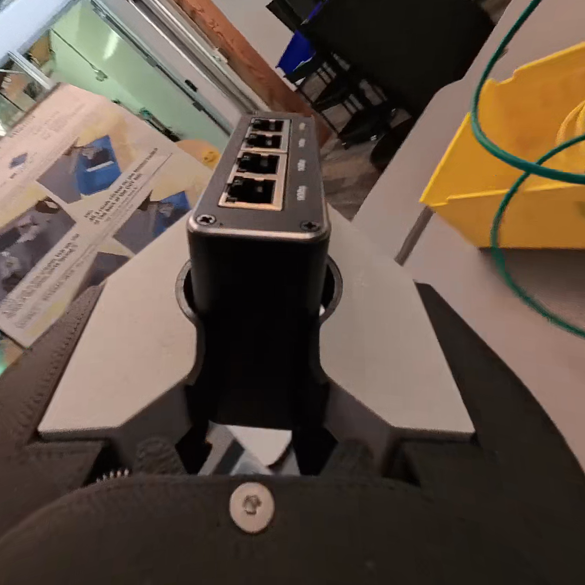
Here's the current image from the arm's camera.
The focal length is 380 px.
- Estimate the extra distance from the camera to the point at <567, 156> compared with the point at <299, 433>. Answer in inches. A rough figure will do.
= 14
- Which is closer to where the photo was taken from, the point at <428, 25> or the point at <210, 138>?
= point at <428, 25>
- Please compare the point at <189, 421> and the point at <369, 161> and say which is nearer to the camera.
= point at <189, 421>
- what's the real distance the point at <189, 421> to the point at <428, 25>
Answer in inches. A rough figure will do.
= 47
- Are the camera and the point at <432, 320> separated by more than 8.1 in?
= no
